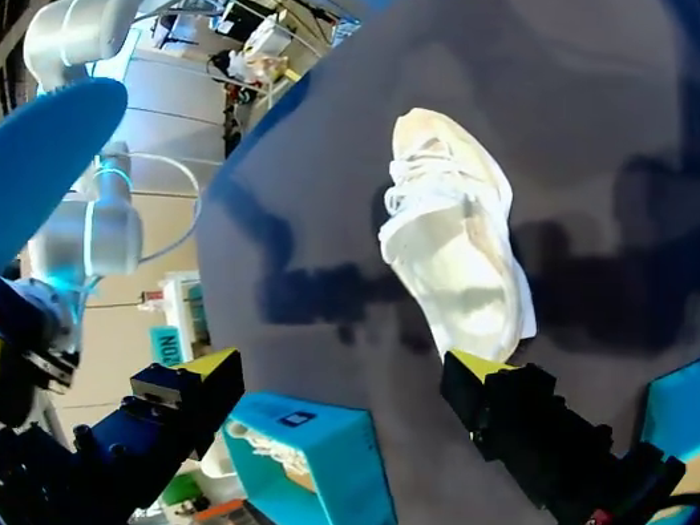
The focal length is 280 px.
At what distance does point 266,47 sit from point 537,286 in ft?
7.830

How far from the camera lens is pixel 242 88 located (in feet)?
6.744

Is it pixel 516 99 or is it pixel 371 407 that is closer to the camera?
pixel 516 99

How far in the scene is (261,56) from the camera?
5.589 ft

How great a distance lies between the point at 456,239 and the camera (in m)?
0.205

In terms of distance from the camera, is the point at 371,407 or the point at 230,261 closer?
the point at 371,407

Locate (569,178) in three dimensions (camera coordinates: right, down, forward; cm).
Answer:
(22.9, -8.3, 21.7)

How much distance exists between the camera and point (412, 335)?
0.357 metres

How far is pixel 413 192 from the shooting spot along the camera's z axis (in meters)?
0.231

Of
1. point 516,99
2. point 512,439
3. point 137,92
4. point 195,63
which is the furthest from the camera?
point 195,63

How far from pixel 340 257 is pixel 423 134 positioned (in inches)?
9.20

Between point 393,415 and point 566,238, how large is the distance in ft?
1.099

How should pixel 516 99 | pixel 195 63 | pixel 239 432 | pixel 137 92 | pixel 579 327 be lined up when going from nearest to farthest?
pixel 579 327 → pixel 516 99 → pixel 239 432 → pixel 137 92 → pixel 195 63

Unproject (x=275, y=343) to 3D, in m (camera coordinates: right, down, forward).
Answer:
(-0.159, 0.176, 0.574)

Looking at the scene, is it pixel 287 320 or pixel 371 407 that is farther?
pixel 287 320

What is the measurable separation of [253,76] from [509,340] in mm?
2489

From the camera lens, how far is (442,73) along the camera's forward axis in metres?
0.297

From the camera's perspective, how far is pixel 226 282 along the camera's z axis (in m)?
0.727

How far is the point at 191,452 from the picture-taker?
0.059m

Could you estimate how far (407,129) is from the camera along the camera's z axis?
0.273m

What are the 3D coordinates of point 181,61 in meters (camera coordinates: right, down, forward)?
(-1.683, -1.977, 1.880)

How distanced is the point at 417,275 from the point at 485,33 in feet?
1.094

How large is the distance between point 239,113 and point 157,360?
7.298 ft
